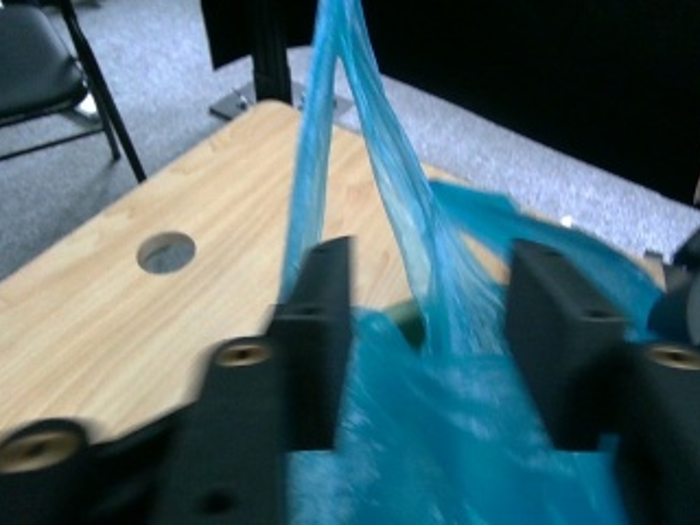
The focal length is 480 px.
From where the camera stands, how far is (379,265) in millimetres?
438

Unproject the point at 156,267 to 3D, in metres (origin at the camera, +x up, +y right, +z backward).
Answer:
(-0.005, -0.169, -0.432)

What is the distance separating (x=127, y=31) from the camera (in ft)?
6.31

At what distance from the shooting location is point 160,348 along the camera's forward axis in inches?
14.94

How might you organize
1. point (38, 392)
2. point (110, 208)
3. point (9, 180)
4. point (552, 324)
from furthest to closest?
point (9, 180) > point (110, 208) > point (38, 392) > point (552, 324)

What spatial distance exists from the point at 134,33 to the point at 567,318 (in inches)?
87.84

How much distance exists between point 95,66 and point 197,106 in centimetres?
68.3

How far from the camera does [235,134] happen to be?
1.812ft

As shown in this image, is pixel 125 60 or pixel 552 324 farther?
pixel 125 60

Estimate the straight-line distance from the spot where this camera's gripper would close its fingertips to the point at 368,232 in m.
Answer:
0.35

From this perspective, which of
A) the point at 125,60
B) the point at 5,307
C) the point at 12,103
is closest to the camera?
the point at 5,307

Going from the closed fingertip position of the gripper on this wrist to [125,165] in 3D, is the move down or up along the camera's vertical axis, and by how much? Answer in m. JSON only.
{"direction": "up", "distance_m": 0.289}

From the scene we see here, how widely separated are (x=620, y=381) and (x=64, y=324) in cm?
41.8

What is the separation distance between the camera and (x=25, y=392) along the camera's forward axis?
1.164ft

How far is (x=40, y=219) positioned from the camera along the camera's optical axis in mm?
1282

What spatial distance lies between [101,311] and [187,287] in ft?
0.22

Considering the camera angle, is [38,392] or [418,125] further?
[418,125]

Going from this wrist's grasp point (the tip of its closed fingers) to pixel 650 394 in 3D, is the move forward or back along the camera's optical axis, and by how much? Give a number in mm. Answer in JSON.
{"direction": "back", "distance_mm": 55}

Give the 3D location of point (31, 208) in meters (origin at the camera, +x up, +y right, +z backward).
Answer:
(0.141, -0.830, -1.307)

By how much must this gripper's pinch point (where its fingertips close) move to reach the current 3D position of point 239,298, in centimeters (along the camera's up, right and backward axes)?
(-2.3, -11.1, -29.8)

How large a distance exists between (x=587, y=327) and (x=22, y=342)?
42.4cm

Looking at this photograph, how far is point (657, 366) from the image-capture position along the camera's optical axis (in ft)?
0.20

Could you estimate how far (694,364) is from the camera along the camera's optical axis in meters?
0.06

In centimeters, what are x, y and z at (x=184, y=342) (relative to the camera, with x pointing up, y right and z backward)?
(-6.3, -12.9, -38.4)

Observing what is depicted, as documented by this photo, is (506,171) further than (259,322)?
Yes

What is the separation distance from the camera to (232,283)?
1.383 ft
